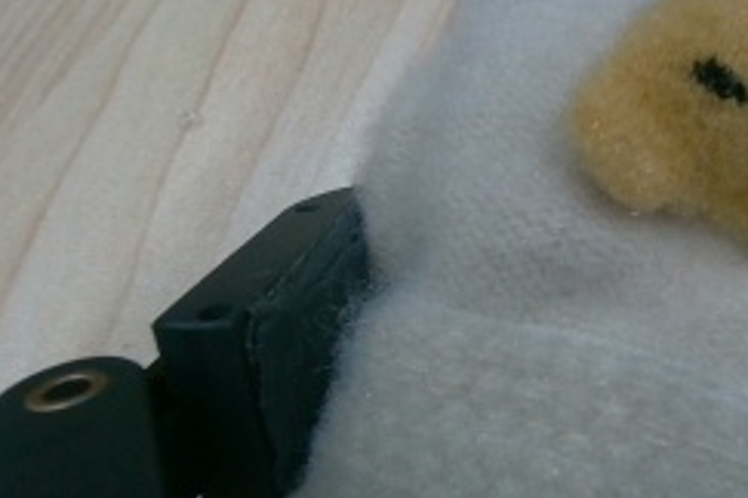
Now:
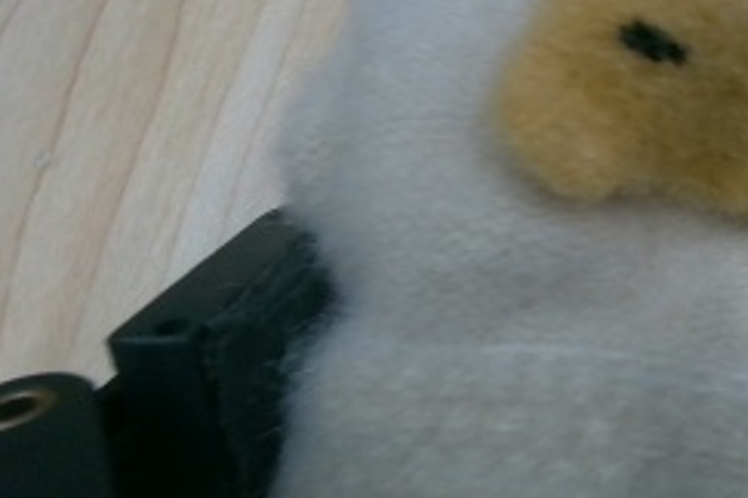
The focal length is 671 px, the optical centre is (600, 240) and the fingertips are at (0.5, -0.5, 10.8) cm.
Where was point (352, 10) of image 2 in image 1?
[459, 17]
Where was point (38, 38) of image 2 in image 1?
[193, 7]
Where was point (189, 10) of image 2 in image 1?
[333, 0]
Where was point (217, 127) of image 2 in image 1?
[350, 110]
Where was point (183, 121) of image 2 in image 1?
[319, 100]
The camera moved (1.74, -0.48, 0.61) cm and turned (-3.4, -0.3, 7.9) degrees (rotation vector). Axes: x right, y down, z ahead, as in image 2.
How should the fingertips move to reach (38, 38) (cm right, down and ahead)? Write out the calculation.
In image 1: (193, 7)
Lens distortion: small
Corrected for the turn = (193, 7) rotated by (3.4, 0.3, -7.9) degrees = (158, 22)
Disparity in x = 158 - 38 = 120 px
Pixels from centre = 158 - 600 = -442 px
Depth = (focal length * move right - pixels from centre * move ahead) / disparity = (671 * 1.74 - (-442) * 0.61) / 120 = (1167.54 - (-269.62)) / 120 = 1437.16 / 120 = 12.0 cm
Right of the camera ≈ -10.2 cm
Down from the camera ≈ -3.7 cm
Offset = (right, down, depth) - fingertips = (-10.2, -3.7, 12.0) - (0.5, -0.5, 10.8) = (-10.7, -3.2, 1.2) cm
Between the fingers? no
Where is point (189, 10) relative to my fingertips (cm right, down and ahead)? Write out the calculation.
In image 1: (333, 0)
Lens distortion: small
Corrected for the turn = (333, 0) rotated by (3.4, 0.3, -7.9) degrees = (298, -5)
Disparity in x = 298 - 189 = 109 px
Pixels from centre = 298 - 600 = -302 px
Depth = (focal length * move right - pixels from centre * move ahead) / disparity = (671 * 1.74 - (-302) * 0.61) / 109 = (1167.54 - (-184.22)) / 109 = 1351.76 / 109 = 12.4 cm
Right of the camera = (x - centre x) * depth / focal length = (189 - 600) * 12.4 / 671 = -7.6 cm
Down from the camera = (y - centre y) * depth / focal length = (10 - 240) * 12.4 / 671 = -4.3 cm
Offset = (right, down, depth) - fingertips = (-7.6, -4.3, 12.4) - (0.5, -0.5, 10.8) = (-8.1, -3.8, 1.6) cm
Between the fingers? no
